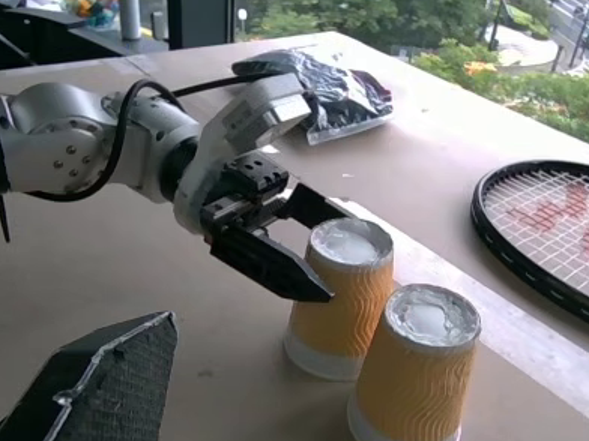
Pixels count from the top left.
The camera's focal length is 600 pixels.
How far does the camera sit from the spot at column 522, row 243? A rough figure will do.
50cm
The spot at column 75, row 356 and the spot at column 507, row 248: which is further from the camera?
The spot at column 507, row 248
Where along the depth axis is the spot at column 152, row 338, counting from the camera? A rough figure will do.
9cm
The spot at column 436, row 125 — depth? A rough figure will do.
71cm
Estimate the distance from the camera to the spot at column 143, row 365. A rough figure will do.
9cm
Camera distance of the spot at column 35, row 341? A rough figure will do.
39cm
